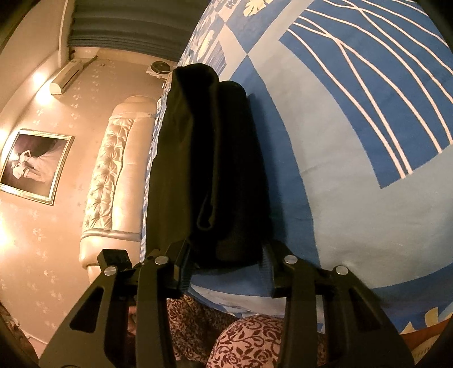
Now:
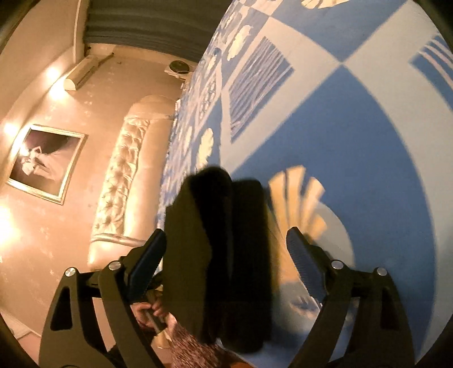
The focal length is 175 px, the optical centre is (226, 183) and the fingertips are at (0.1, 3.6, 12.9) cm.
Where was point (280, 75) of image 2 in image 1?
[220, 68]
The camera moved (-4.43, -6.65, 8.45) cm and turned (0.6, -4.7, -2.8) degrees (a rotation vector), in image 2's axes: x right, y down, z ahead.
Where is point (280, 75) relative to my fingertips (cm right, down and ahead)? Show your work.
In image 1: (220, 68)
Lens distortion: too large to triangulate
Depth by eye ≈ 17.3 cm
Right of the camera ≈ 6.5 cm
Down from the camera ≈ -13.0 cm
Offset = (right, down, depth) − fingertips = (6.5, -13.0, 17.3) − (0.1, 3.6, 12.9) = (6.4, -16.6, 4.4) cm
Between the fingers? no
